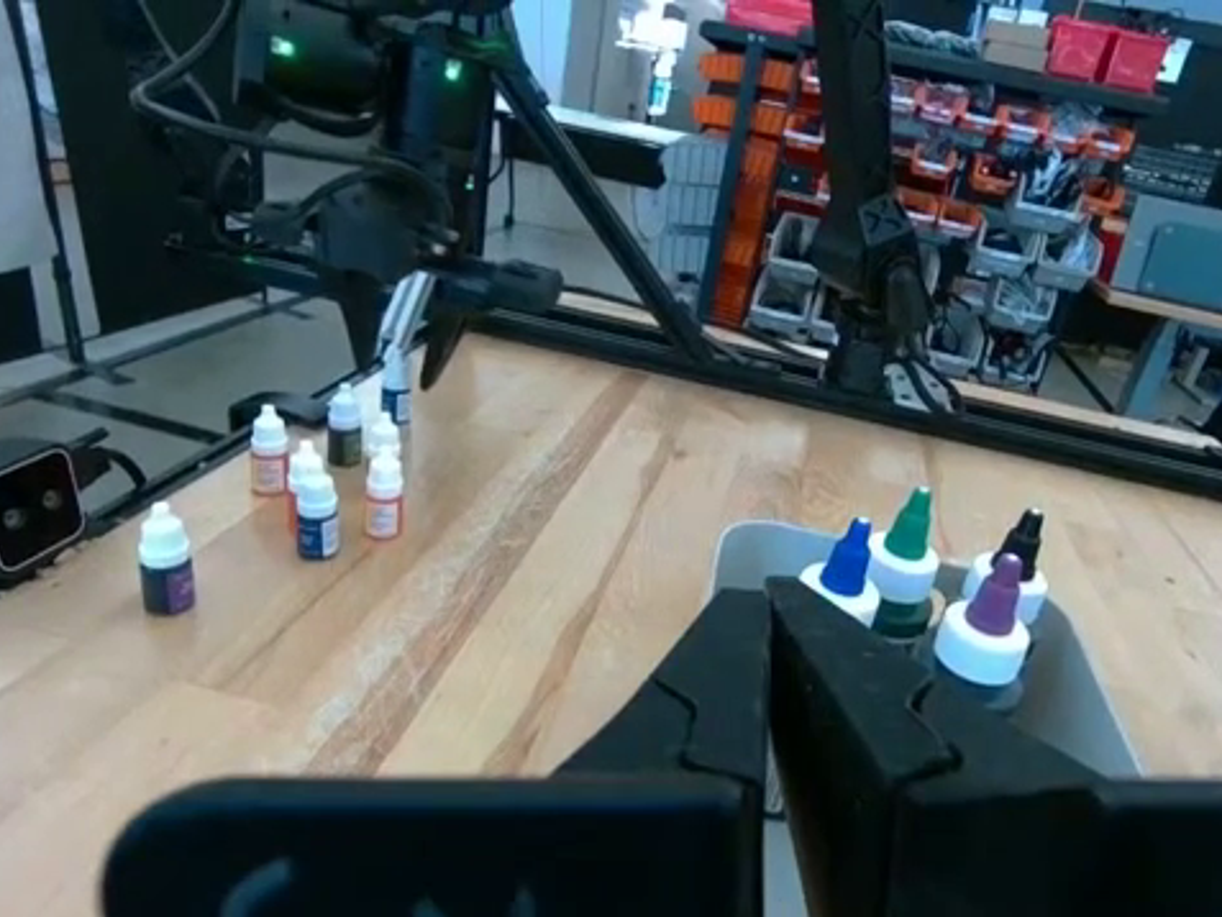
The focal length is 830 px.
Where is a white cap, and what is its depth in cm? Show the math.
Location: (162, 541)
Endpoints: (163, 503), (163, 567)
Size in pixels = 567 - 503 = 64 px
Physical size ≈ 2.7 cm
Depth = focal length * physical size / size in pixels = 830 * 2.7 / 64 = 35.0 cm
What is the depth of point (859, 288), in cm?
64.8
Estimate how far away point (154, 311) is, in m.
2.603
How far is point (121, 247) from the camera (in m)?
2.414
